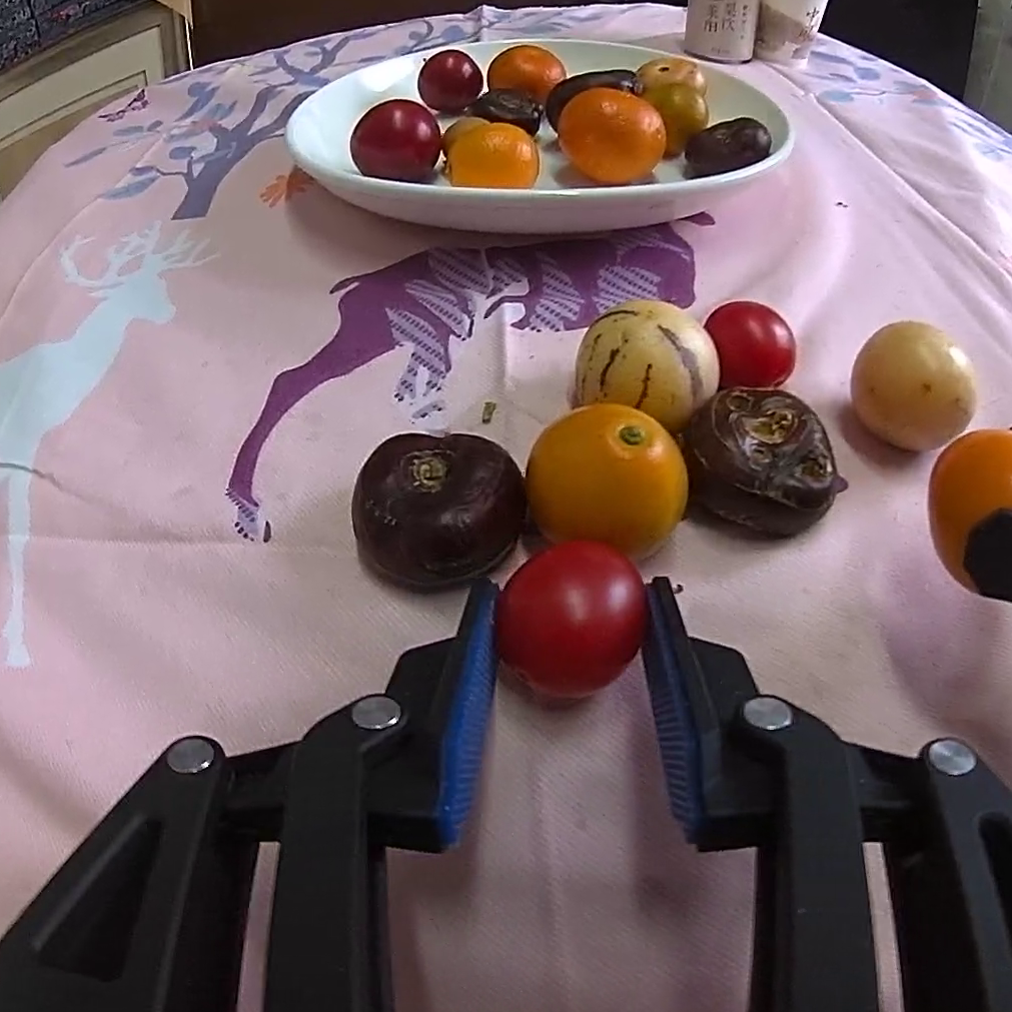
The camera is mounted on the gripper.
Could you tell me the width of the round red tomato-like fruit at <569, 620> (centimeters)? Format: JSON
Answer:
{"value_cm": 2.7}
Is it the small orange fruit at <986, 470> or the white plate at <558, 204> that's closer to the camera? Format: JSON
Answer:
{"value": "small orange fruit"}
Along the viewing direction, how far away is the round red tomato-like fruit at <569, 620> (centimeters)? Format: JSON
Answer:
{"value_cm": 10.7}
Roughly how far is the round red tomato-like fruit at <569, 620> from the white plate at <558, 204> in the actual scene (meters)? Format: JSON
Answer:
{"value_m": 0.145}
